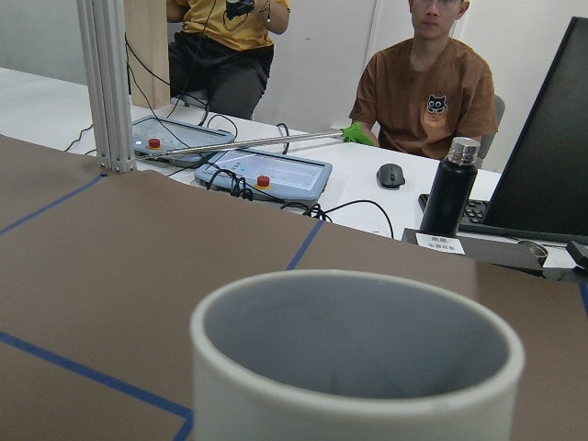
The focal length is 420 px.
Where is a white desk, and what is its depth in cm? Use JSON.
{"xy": [370, 195], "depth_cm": 105.2}
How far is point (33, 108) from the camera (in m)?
1.33
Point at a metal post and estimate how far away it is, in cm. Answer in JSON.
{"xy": [108, 82], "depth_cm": 70.5}
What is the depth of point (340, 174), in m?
1.14
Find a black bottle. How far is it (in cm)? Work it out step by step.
Location: (449, 197)
Opposite edges: (434, 181), (469, 193)
Span in the image = sqrt((469 - 434)^2 + (193 - 181)^2) = 37 px
True span ≈ 6.7 cm
Depth = focal length * true span / span in the image = 420 * 6.7 / 37 = 76.1 cm
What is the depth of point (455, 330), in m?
0.13
